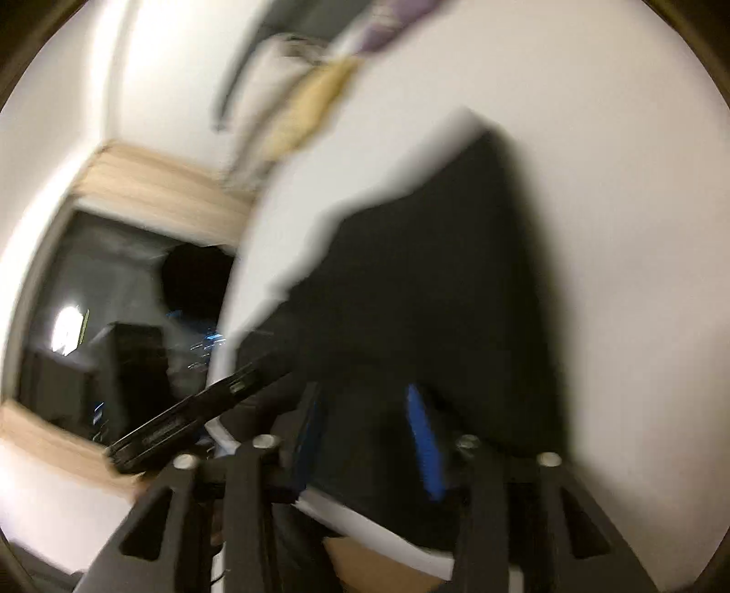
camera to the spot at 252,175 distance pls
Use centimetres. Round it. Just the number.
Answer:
153
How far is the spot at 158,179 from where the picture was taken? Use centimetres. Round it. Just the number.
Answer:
180
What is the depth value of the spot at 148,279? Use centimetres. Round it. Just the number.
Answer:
194
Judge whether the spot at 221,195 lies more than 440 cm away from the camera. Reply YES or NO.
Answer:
NO.
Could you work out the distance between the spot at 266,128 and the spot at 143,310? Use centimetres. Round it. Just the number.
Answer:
184
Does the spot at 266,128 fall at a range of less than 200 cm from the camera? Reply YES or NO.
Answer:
YES.
